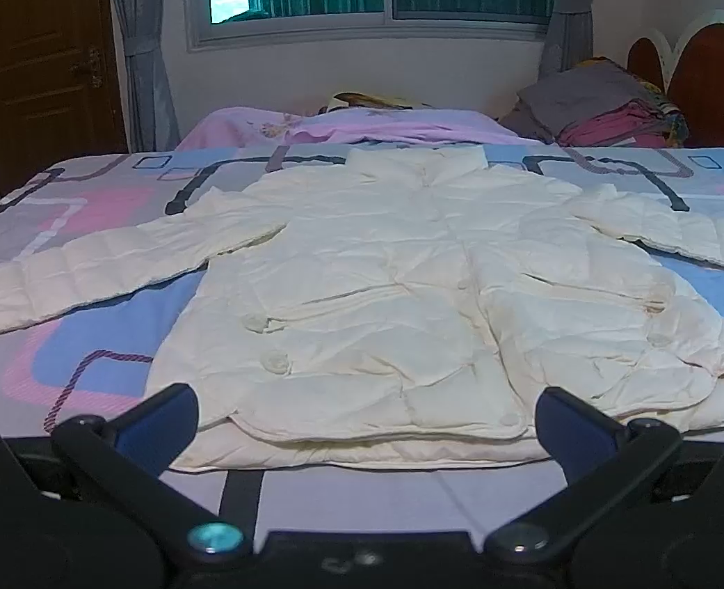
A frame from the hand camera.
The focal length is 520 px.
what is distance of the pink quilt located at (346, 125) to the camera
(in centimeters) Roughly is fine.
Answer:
108 centimeters
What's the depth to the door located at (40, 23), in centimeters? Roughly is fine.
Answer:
170 centimeters
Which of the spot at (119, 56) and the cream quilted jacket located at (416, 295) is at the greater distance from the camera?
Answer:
the spot at (119, 56)
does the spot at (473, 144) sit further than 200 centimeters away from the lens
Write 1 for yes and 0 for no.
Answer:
0
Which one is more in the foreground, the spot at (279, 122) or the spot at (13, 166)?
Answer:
the spot at (279, 122)
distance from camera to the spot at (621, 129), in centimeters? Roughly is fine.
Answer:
149 centimeters
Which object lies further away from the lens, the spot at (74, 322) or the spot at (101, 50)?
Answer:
the spot at (101, 50)
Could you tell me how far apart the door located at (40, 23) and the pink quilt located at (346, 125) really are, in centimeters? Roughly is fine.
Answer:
171 centimeters
